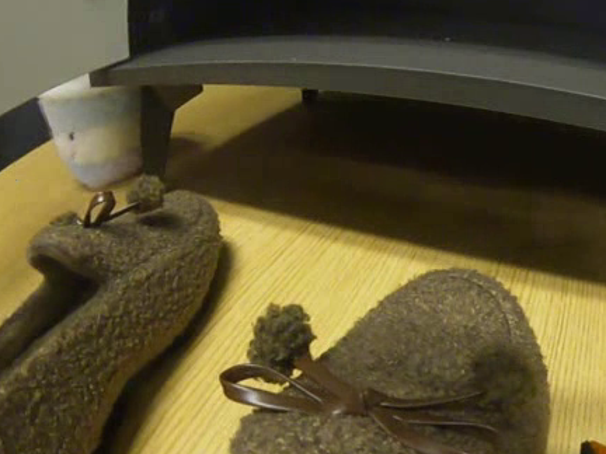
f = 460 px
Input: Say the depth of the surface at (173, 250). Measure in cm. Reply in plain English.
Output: The depth is 23 cm.
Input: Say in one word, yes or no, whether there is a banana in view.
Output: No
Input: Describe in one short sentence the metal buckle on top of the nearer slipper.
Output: The nearer slipper has no metal buckle on top; it has a brown bow with fuzzy pom-poms.
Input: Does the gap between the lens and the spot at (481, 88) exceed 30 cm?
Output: No
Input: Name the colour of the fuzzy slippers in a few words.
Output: Dark greyish brown
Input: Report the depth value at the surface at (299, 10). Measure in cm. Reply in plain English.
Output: The surface at (299, 10) sits about 45 cm away.
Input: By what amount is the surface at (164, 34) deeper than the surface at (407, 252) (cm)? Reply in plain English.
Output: 7 cm more distance.
